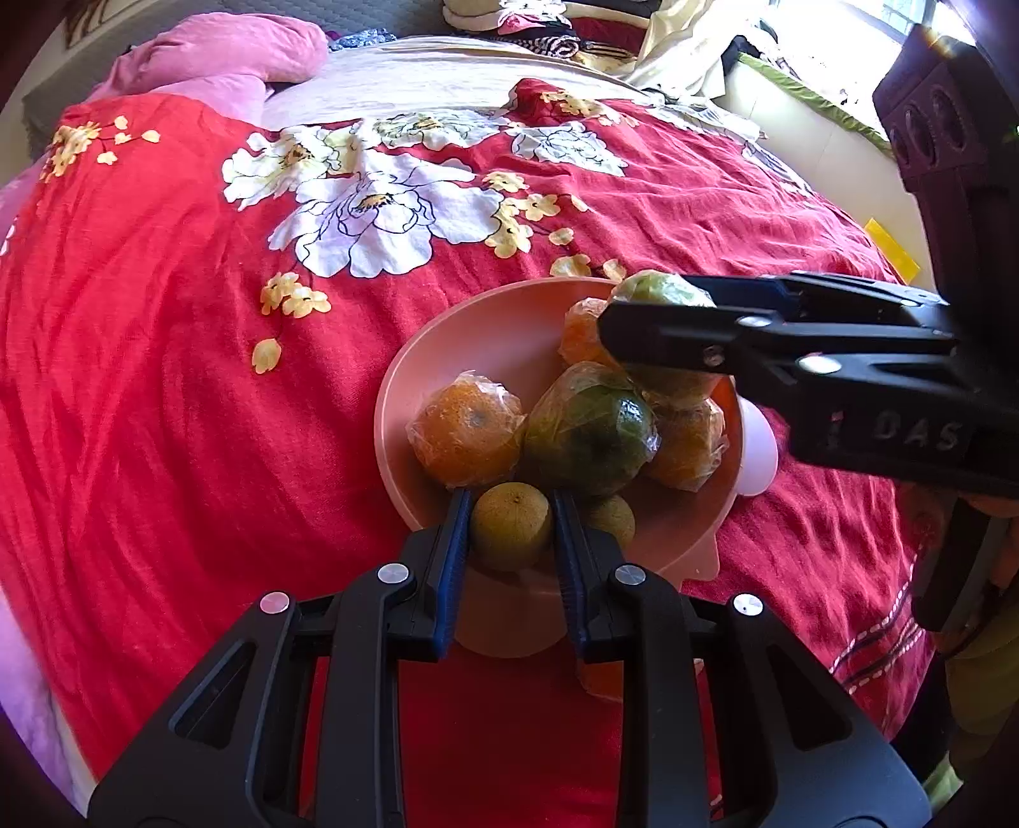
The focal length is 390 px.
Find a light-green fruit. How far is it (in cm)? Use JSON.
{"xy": [511, 518], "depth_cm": 10.4}
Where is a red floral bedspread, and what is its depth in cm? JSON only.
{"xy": [189, 458], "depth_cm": 12.5}
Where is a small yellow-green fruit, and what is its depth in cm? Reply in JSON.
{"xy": [610, 516], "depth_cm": 12.5}
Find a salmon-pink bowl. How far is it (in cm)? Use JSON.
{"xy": [504, 334], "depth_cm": 16.4}
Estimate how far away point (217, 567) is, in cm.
11.0
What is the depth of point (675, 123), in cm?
40.4
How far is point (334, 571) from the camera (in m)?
0.113
